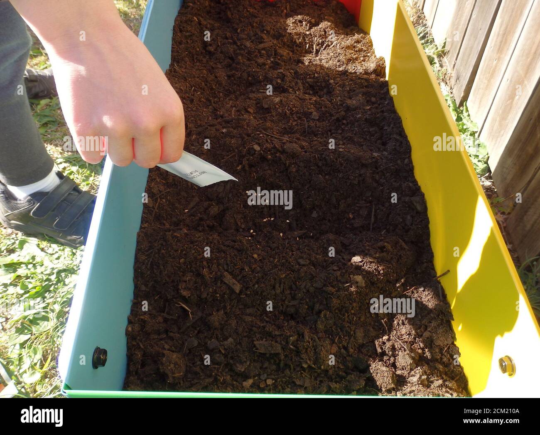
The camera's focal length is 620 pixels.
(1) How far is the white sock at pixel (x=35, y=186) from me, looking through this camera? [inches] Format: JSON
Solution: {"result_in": 34.6}
